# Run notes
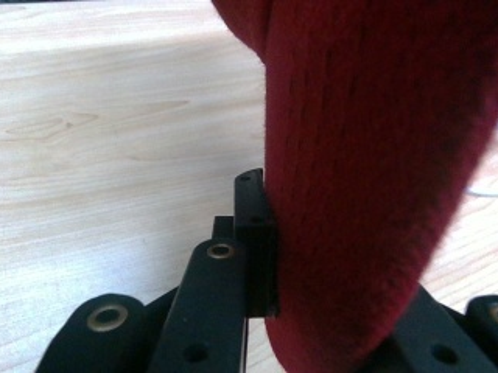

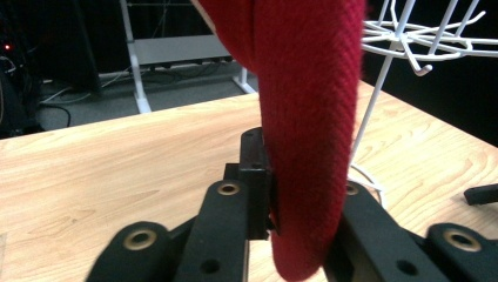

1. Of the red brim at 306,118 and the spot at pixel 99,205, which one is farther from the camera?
the spot at pixel 99,205
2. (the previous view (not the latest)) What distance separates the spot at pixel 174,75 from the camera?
29.9 centimetres
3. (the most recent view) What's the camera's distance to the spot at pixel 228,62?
210.8 centimetres
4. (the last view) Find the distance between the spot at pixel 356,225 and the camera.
6.1 centimetres
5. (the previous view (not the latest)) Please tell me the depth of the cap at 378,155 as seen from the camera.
4.9 centimetres
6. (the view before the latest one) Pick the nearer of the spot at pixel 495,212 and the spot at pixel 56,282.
the spot at pixel 56,282
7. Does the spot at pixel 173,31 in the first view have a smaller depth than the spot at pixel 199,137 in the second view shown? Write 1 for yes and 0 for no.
1
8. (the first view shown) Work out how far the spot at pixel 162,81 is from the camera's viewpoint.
29.1 centimetres
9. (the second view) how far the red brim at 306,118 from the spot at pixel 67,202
33.4 centimetres
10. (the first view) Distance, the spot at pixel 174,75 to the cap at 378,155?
28.0 centimetres
